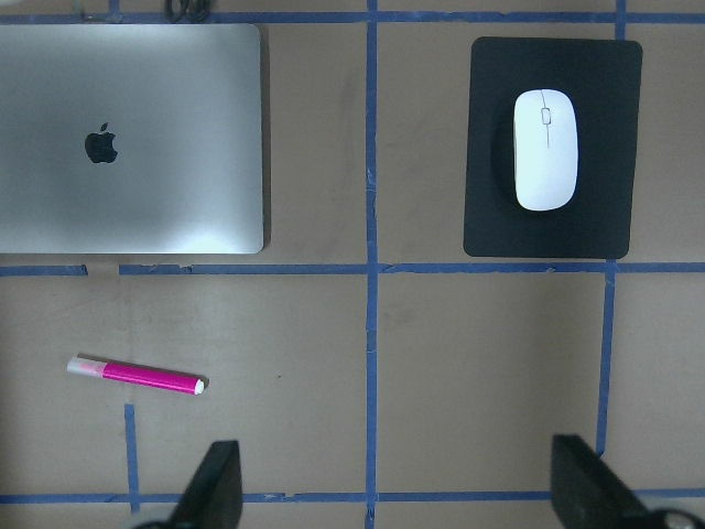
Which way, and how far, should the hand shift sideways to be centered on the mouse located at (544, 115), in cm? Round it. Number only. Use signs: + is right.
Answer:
16
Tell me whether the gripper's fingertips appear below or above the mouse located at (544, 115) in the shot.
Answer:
below
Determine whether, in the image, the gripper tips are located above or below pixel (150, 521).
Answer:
above
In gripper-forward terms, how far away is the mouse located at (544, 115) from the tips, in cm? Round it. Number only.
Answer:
32
